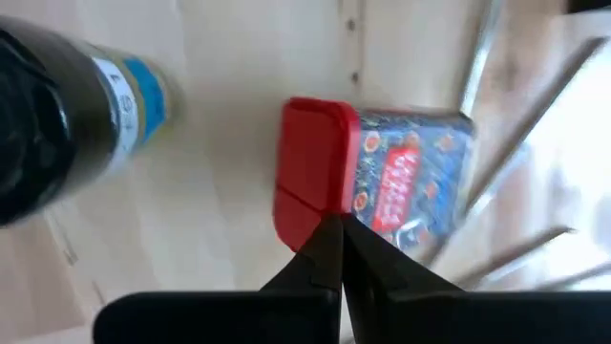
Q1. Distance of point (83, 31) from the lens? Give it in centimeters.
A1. About 14.4cm.

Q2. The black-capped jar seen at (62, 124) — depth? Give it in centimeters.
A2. About 6.1cm.

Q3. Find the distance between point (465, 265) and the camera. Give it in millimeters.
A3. About 222mm.

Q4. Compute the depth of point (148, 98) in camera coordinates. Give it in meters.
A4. About 0.108m.

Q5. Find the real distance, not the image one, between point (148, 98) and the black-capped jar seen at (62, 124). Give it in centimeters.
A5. About 5.1cm.

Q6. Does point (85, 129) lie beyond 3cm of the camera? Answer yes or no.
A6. Yes.

